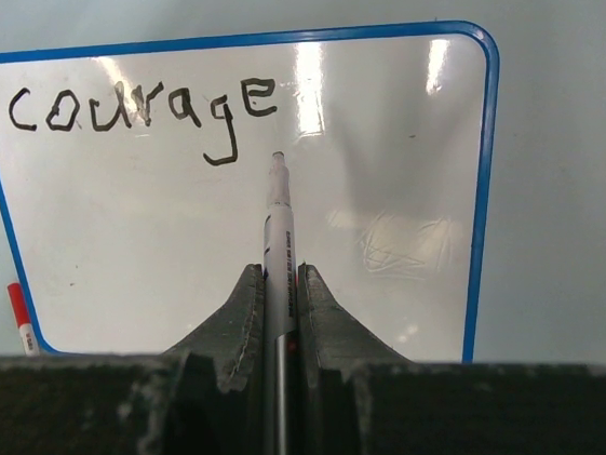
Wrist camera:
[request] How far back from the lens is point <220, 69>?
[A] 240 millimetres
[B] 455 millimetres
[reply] A
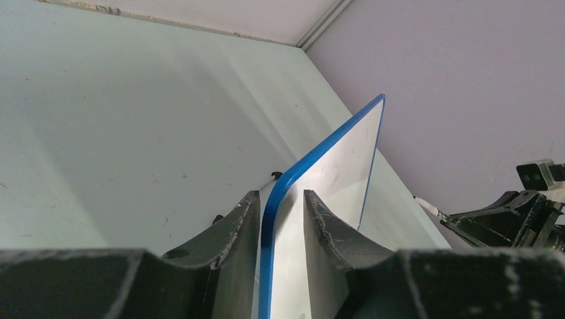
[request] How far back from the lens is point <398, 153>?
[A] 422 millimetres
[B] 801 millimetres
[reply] B
